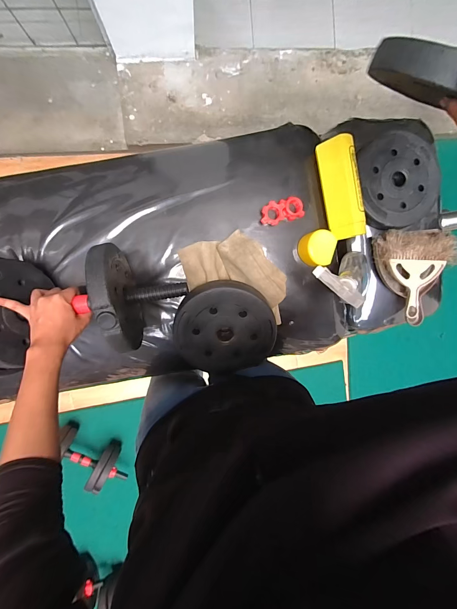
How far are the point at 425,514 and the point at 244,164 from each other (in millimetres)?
547

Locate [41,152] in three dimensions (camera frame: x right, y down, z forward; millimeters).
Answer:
(-692, -562, 1075)

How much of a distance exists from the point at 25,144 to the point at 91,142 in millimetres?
235

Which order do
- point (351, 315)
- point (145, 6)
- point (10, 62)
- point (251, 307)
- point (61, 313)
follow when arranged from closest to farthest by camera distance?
point (61, 313)
point (251, 307)
point (351, 315)
point (145, 6)
point (10, 62)

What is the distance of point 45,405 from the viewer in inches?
14.52

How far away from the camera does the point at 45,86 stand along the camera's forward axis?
3.380ft

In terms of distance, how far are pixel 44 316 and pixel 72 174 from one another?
0.912 feet

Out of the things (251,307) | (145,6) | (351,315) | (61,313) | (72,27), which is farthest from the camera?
(72,27)

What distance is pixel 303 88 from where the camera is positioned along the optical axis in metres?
1.100

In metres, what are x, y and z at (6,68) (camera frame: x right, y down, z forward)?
(-0.767, -0.815, 1.004)

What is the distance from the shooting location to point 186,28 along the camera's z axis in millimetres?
919

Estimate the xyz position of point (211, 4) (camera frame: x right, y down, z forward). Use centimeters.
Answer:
(-7.5, -133.1, 129.3)

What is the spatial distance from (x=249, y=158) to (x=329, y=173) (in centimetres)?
15.1

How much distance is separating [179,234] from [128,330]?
0.214 m

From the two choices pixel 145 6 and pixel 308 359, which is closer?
pixel 145 6

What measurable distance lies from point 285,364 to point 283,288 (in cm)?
80.0

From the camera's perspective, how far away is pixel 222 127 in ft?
3.595

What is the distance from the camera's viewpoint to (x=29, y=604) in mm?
194

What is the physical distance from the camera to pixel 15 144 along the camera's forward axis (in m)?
1.055

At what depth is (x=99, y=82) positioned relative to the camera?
104.8 cm

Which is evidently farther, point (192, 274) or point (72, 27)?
point (72, 27)

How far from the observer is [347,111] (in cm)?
112.1

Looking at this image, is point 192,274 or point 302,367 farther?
point 302,367
